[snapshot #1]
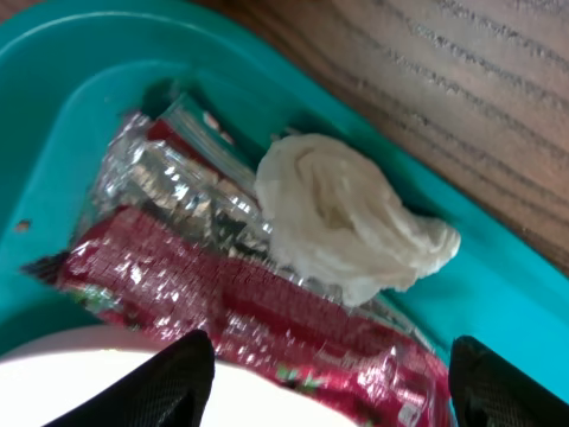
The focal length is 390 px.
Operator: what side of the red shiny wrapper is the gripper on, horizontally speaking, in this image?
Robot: right
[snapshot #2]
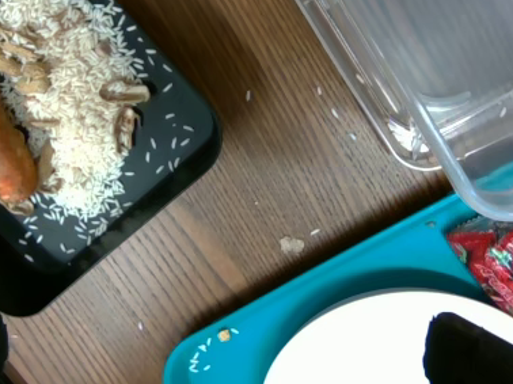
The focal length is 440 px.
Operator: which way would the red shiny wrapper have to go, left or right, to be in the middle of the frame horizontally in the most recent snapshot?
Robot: left
